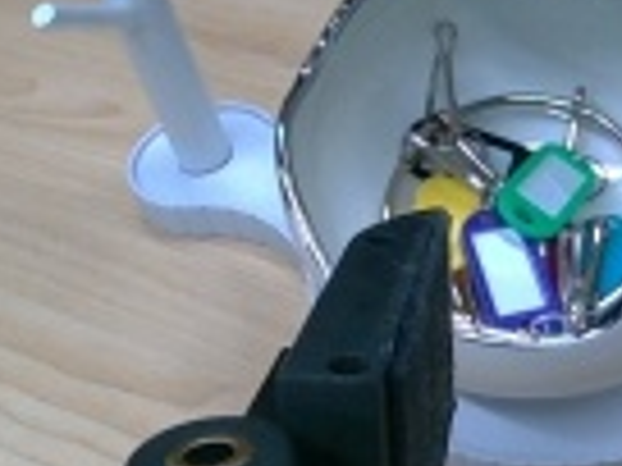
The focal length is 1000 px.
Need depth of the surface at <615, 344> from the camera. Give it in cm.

22.6 cm from the camera.

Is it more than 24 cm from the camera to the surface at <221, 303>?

yes

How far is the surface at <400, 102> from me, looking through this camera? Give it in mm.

Maybe 318 mm.

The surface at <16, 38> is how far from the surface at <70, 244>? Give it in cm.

Around 14.9 cm.

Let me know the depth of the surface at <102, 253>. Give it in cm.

Estimated at 39.2 cm.

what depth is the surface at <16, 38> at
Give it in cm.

That's 50.6 cm.

